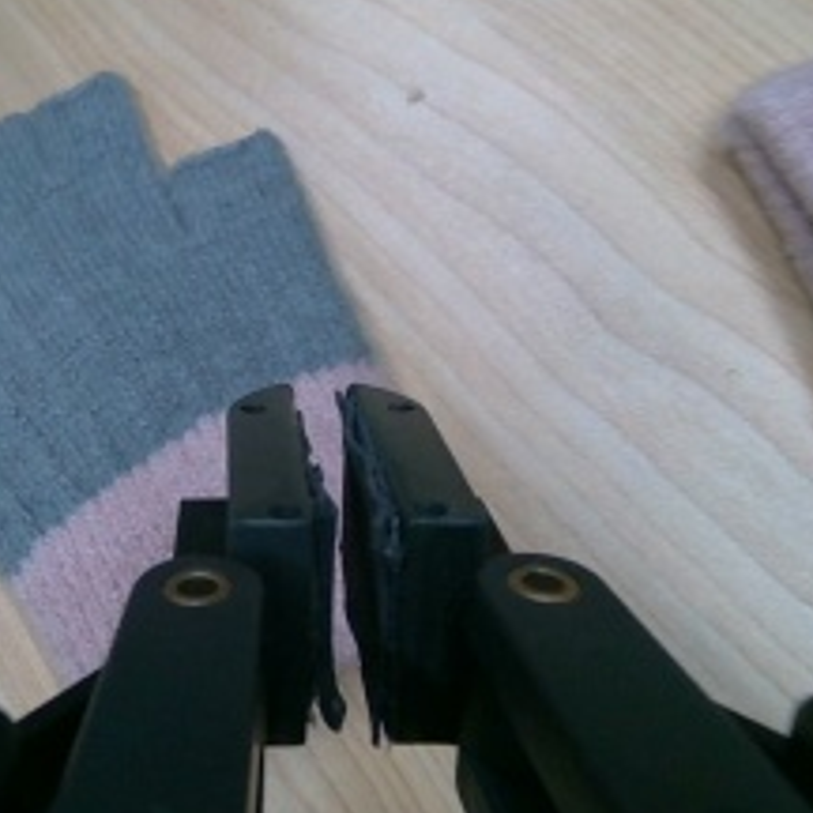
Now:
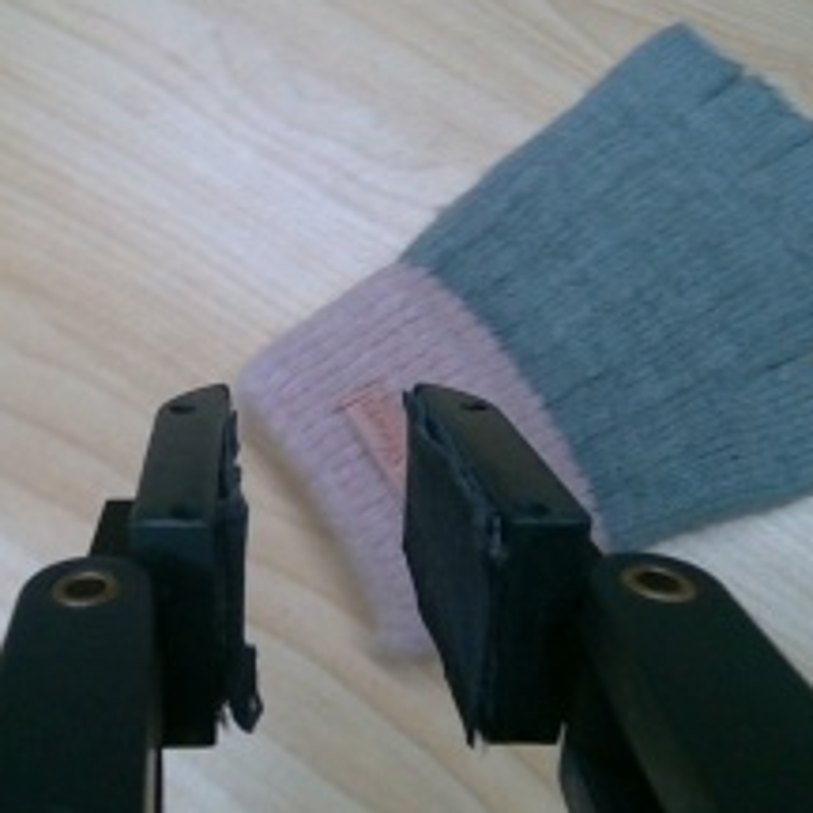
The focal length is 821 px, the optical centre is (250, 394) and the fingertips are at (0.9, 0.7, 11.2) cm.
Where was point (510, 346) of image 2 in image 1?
out of view
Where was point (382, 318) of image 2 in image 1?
out of view
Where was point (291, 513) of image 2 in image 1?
[751, 269]
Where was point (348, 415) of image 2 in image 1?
out of view
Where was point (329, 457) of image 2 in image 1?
out of view
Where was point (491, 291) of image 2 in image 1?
out of view
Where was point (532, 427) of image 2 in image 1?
out of view
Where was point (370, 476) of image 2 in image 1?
out of view
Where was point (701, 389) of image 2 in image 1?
out of view
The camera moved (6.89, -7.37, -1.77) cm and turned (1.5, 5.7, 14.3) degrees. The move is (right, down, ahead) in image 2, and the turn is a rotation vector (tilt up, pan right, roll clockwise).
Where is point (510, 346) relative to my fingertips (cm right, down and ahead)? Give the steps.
In image 1: out of view, so can't triangulate
Depth ≈ 18.9 cm
Right of the camera = (x − centre x) × depth / focal length = (510 − 250) × 18.9 / 821 = 6.0 cm
Down from the camera = (y − centre y) × depth / focal length = (346 − 394) × 18.9 / 821 = -1.1 cm
From the fingertips = (right, down, depth) − fingertips = (6.0, -1.1, 18.9) − (0.9, 0.7, 11.2) = (5.1, -1.8, 7.7) cm
Between the fingers? no
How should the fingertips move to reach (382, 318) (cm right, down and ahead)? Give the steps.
In image 1: out of view, so can't triangulate
Depth ≈ 19.0 cm
Right of the camera = (x − centre x) × depth / focal length = (382 − 250) × 19.0 / 821 = 3.1 cm
Down from the camera = (y − centre y) × depth / focal length = (318 − 394) × 19.0 / 821 = -1.8 cm
From the fingertips = (right, down, depth) − fingertips = (3.1, -1.8, 19.0) − (0.9, 0.7, 11.2) = (2.2, -2.5, 7.8) cm
Between the fingers? no
